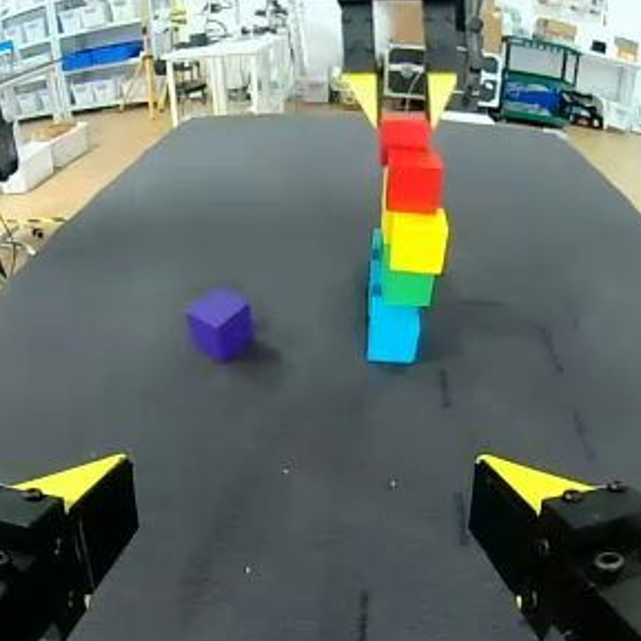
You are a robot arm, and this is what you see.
If the gripper is at the image centre, which way, left or right, must it move in the image to get away from the small purple cube at [220, 320]?
A: left
B: right
=> B: right
Suppose I flip the picture like a mirror. Where does the small purple cube at [220, 320] land relative to the yellow cube at [418, 238]: right or left?
A: left
B: right
=> B: right
